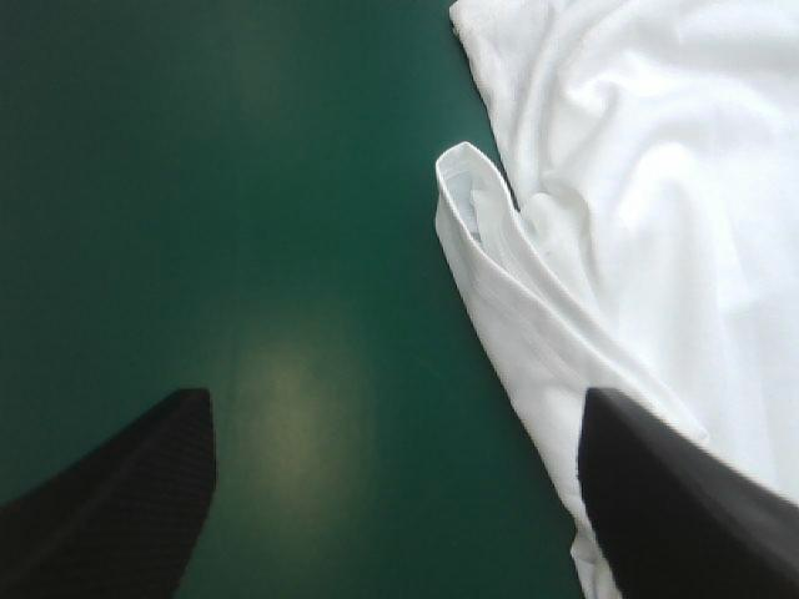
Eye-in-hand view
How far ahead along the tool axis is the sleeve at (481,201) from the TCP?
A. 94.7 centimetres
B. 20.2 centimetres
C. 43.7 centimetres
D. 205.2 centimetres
B
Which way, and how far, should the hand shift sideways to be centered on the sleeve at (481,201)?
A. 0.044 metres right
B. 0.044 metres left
A
